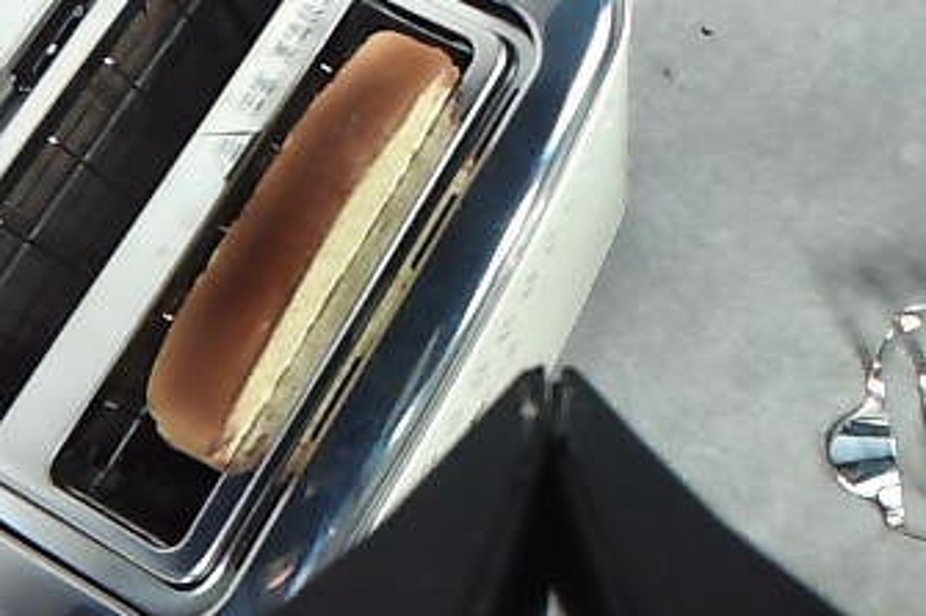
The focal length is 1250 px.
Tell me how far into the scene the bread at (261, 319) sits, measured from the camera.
Estimated at 10.2in.

